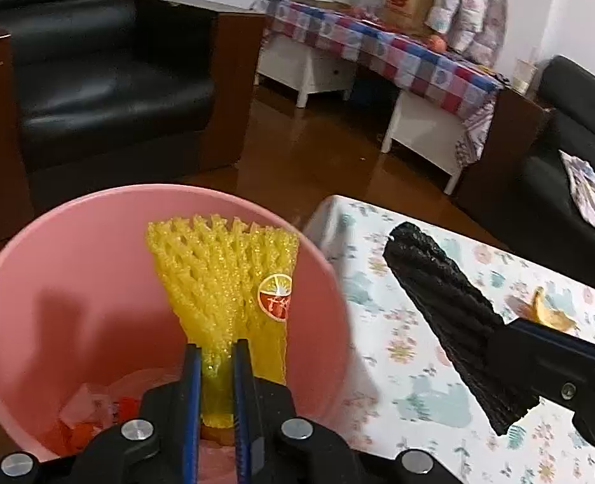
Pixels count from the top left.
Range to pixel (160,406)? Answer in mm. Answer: 88 millimeters
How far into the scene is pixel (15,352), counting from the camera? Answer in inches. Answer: 7.6 inches
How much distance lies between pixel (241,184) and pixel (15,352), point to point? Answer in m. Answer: 1.130 meters
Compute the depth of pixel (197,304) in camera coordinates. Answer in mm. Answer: 128 millimeters
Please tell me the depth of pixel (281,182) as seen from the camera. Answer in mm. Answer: 1368 millimeters
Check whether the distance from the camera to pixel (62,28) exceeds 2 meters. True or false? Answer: False
